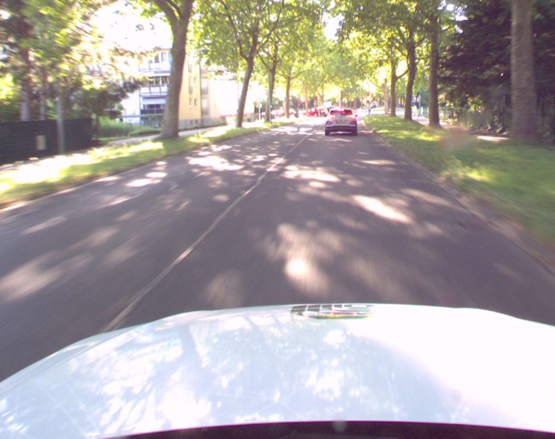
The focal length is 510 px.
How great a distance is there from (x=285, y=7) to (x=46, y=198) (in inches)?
1164

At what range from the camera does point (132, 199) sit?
30.2 ft

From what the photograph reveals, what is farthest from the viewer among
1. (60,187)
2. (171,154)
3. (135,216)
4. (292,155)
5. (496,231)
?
(171,154)

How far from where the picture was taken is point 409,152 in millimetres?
15423

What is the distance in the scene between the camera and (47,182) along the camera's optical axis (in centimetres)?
1063

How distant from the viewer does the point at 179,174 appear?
12229mm

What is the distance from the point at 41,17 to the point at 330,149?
12.7 metres

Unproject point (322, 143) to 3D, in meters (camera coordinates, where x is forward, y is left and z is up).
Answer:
(21.38, -1.91, 3.14)

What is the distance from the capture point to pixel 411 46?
4251cm

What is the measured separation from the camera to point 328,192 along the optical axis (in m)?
9.19

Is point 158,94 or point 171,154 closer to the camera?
point 171,154

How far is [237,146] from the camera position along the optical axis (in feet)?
68.4

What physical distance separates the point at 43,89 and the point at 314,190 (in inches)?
1051

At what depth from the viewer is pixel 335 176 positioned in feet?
37.0

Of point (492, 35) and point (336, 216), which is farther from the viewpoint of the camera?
point (492, 35)

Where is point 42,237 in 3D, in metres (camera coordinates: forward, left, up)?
(6.71, 2.82, -0.16)

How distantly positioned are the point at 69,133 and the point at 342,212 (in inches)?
945

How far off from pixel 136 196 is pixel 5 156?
1661 cm

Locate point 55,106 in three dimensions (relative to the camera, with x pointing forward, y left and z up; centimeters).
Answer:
(3168, 1334, 681)

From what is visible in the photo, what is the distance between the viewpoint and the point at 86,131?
29.8 m

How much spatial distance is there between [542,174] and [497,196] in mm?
2348

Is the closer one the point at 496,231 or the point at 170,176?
the point at 496,231

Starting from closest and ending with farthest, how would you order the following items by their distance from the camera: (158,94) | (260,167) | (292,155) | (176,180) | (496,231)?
(496,231)
(176,180)
(260,167)
(292,155)
(158,94)
